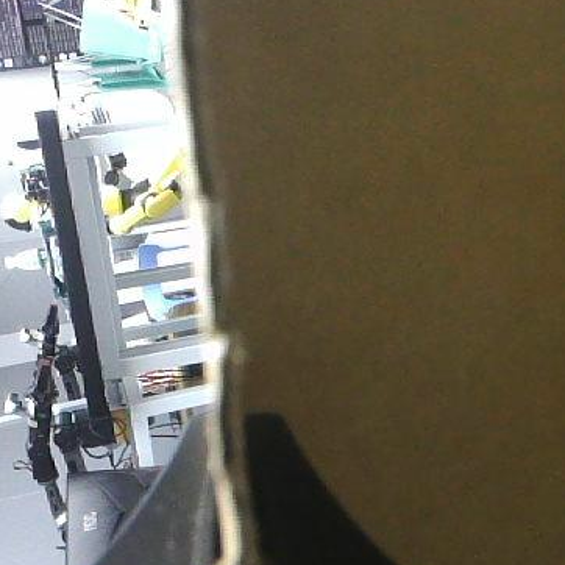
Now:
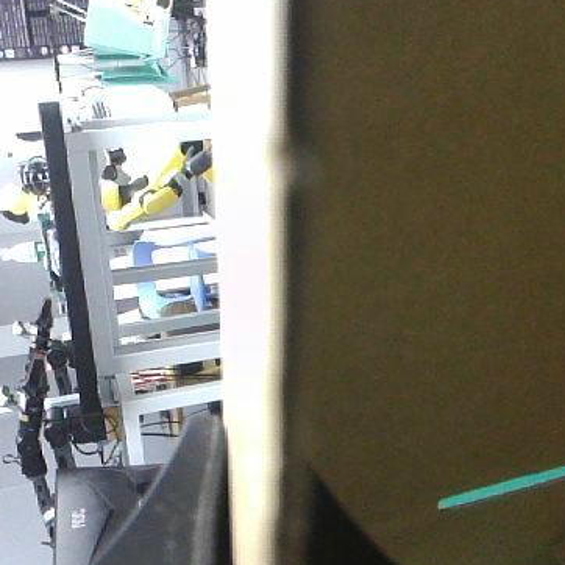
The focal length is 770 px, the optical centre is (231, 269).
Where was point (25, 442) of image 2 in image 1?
[35, 448]
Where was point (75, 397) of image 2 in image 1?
[83, 401]
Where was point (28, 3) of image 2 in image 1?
[24, 13]
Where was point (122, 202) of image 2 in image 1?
[124, 206]
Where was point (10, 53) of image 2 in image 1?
[8, 63]
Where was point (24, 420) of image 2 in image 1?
[33, 426]
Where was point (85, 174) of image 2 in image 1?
[84, 180]
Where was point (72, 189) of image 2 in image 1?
[72, 196]
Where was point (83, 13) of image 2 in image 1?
[78, 20]
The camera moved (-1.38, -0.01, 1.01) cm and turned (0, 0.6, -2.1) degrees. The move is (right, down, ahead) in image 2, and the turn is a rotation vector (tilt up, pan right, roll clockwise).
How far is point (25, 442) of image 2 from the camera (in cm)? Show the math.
In image 1: (35, 448)
Lens distortion: small
With the camera's turn undone = (35, 448) rotated by (0, -0.6, 2.1) degrees = (20, 441)
Shift in x = 20 - 25 = -5 px, too small to triangulate
Depth: about 187.3 cm
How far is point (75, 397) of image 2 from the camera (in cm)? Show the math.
In image 1: (83, 401)
Lens distortion: small
With the camera's turn undone = (83, 401) rotated by (0, -0.6, 2.1) degrees = (70, 396)
Shift in x = 70 - 75 = -5 px, too small to triangulate
Depth: about 198.1 cm
